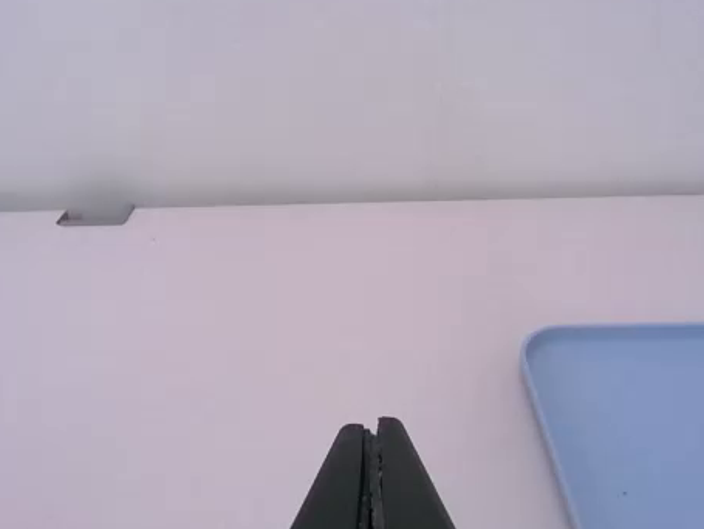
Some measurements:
How far does pixel x=197, y=282 lie from the point of view of this shot? Measure in millimetres. 479 millimetres
Which is the more distant of pixel x=676, y=174 and pixel x=607, y=310? Pixel x=676, y=174
depth from camera for pixel x=350, y=163
Measure in millimetres. 584 millimetres
Which one is more in the foreground, pixel x=276, y=276 or pixel x=412, y=144? Pixel x=276, y=276
